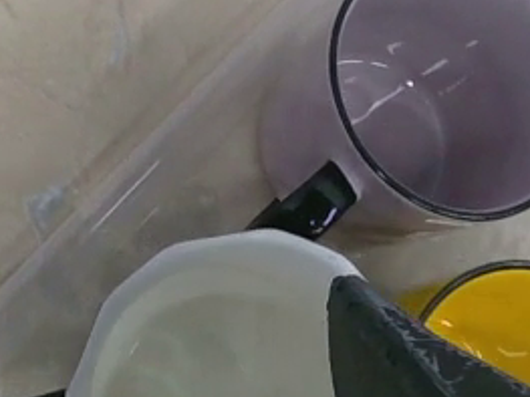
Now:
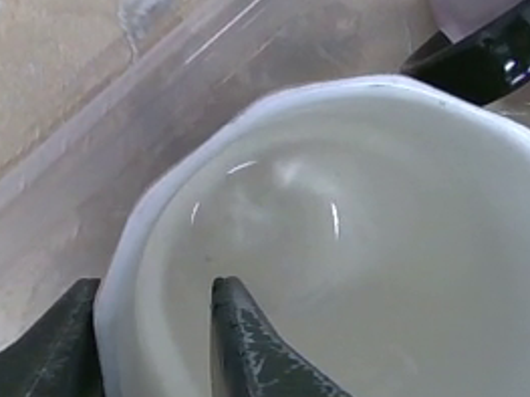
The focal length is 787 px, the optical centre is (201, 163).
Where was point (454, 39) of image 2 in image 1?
[286, 203]
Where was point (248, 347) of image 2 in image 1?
on the gripper
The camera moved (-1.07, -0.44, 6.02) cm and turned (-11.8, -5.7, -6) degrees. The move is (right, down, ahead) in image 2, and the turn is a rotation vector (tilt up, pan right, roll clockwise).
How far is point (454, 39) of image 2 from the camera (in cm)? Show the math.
Match in image 1: (286, 203)
Lens distortion: small
With the camera's turn undone = (286, 203) rotated by (11.8, 5.7, 6) degrees = (372, 53)
Shift in x = 372 - 454 = -82 px
Pixels from centre = 372 - 201 = 171 px
Depth = (focal length * move right - pixels from centre * move ahead) / shift = (787 * (-1.07) - 171 * 6.02) / (-82) = (-842.09 - 1029.42) / (-82) = -1871.51 / (-82) = 22.8 cm
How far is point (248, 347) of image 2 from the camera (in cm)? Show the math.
Match in image 1: it moves with the camera, so can't triangulate
Estimated depth: about 10.5 cm
